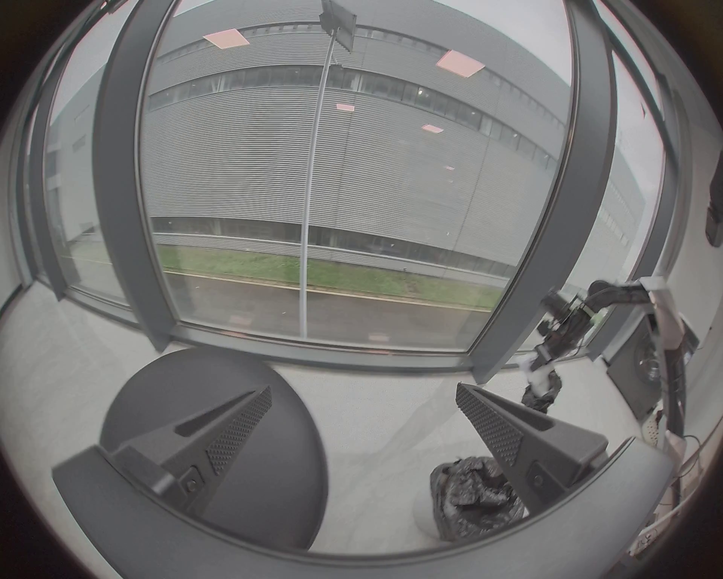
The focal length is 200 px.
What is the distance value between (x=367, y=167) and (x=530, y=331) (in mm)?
785

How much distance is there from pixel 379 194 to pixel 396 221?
92mm

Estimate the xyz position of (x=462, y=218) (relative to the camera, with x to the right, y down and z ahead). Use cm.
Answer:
(30.4, -21.1, 52.4)

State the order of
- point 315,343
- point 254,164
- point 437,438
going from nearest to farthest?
point 254,164, point 437,438, point 315,343

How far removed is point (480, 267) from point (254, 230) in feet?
2.449

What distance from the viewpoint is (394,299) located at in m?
0.683

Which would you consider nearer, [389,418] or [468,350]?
[389,418]

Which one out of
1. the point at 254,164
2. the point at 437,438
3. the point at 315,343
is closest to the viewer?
the point at 254,164

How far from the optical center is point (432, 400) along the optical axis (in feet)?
2.315

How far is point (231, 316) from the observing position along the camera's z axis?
0.683m

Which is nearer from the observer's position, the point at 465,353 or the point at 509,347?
the point at 509,347

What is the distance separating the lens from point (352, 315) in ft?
2.349

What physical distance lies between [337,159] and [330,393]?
74.9cm

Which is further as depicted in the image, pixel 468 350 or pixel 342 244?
pixel 468 350

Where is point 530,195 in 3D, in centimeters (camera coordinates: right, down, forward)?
(55.0, -30.6, 47.1)

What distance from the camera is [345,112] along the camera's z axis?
0.367 m

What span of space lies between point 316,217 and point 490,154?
1.737 ft

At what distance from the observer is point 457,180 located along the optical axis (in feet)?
1.519

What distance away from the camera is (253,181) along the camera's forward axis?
1.448ft

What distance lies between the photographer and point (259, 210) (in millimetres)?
488

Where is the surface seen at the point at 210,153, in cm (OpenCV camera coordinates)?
(-41.2, -37.0, 37.7)

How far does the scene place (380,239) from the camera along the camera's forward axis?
55.8 cm

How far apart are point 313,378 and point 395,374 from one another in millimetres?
339
